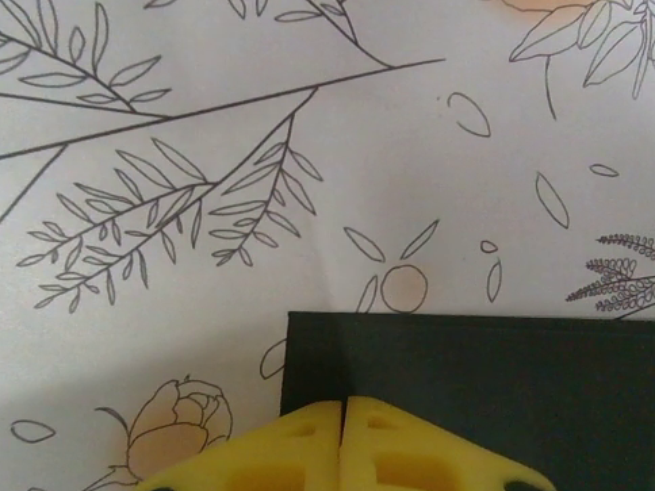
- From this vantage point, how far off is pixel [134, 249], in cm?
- Roughly 8.3 cm from the viewpoint.
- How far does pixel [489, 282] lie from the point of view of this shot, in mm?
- Roughly 101 mm from the viewpoint.
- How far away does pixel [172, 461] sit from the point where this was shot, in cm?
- Roughly 8.8 cm from the viewpoint.
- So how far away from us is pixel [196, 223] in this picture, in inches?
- 3.3 in.
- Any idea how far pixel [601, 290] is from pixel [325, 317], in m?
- It comes to 0.059 m.
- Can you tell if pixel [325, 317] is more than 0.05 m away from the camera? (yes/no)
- Yes.
